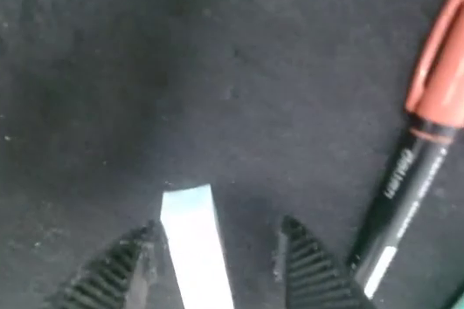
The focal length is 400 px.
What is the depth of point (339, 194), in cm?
12.5
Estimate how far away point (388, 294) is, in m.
0.14
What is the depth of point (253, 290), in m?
0.14
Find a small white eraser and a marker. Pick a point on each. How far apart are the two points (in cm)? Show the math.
Small white eraser: at (198, 271), depth ~ 12.1 cm
Marker: at (419, 161), depth ~ 10.7 cm
Offset in the image plane ~ 6.8 cm
Depth offset = 12.1 - 10.7 = 1.4 cm
Straight-line distance = sqrt(offset in the image plane**2 + depth offset**2) = sqrt(6.8**2 + 1.4**2) = 6.9 cm
